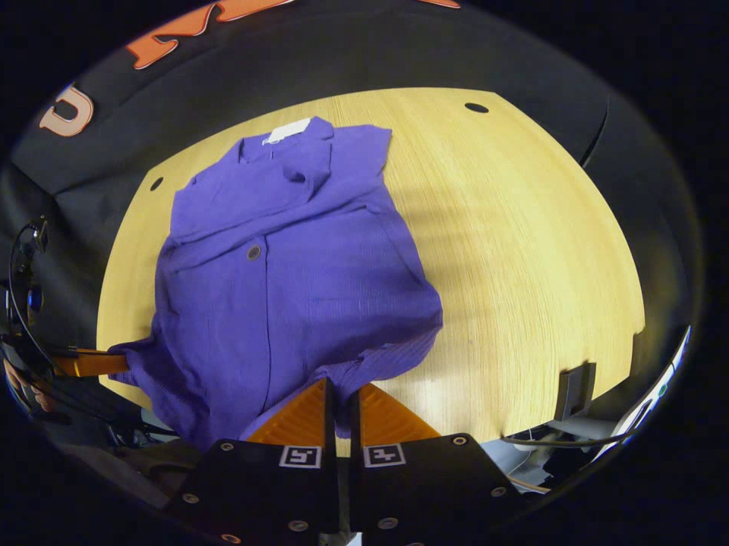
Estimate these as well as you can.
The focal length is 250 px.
In the real scene, point x=531, y=365 and point x=336, y=183 are separated by 34.5 cm, point to point.
Behind point x=531, y=365, at a greater camera distance, sits point x=530, y=188, by 8.0 cm.
The range from the camera to point x=459, y=184 is 29.4 cm.
Point x=336, y=183 and point x=206, y=133 differ in depth, and the closer of them is point x=336, y=183.
Point x=238, y=229 lies at roughly 29.0 cm from the camera.
Relative to the camera, point x=402, y=293 sits at a depth of 24.3 cm.
